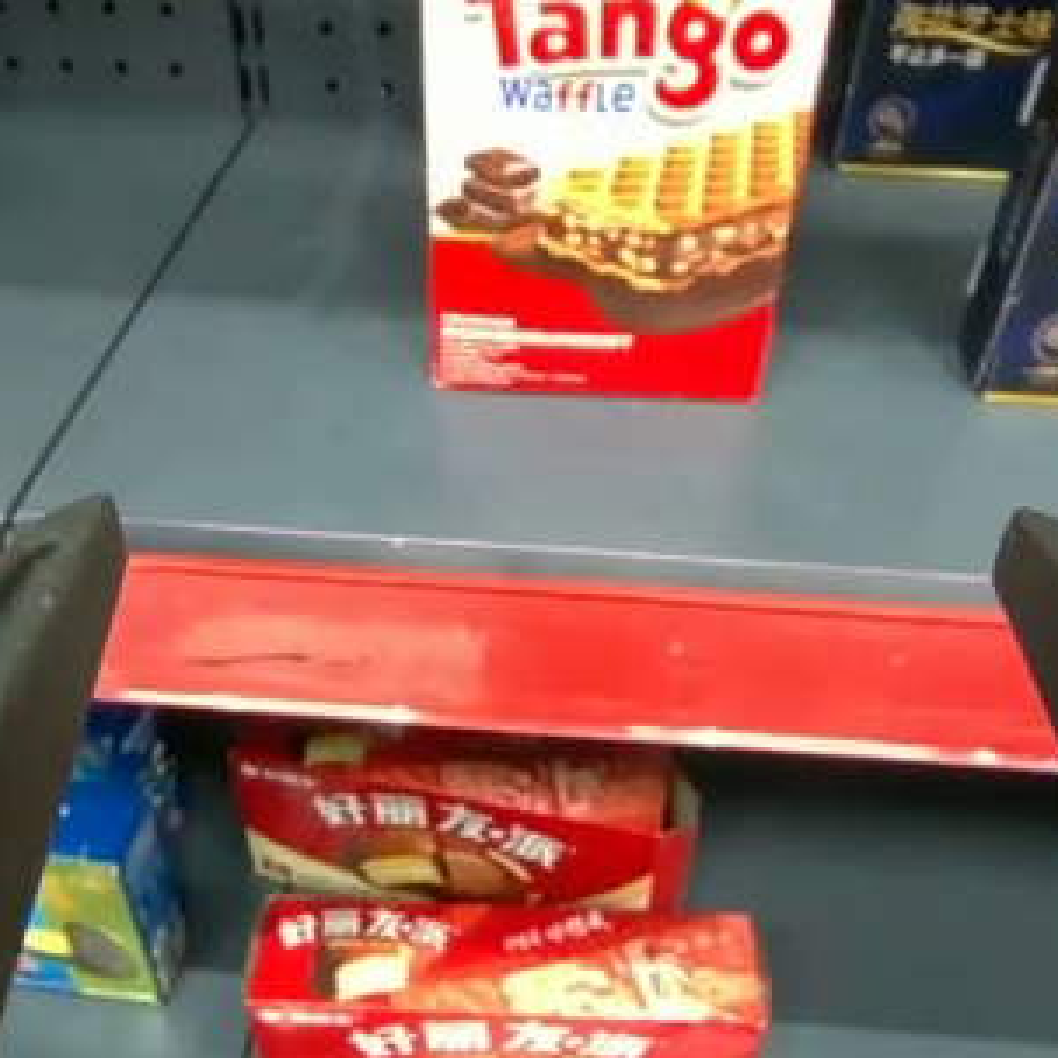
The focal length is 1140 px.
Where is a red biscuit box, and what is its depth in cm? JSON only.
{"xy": [417, 815], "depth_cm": 62.6}
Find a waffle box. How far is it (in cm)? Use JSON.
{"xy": [441, 1010], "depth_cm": 52.8}
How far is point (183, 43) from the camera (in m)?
0.494
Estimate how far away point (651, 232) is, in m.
0.316
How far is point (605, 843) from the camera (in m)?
0.605
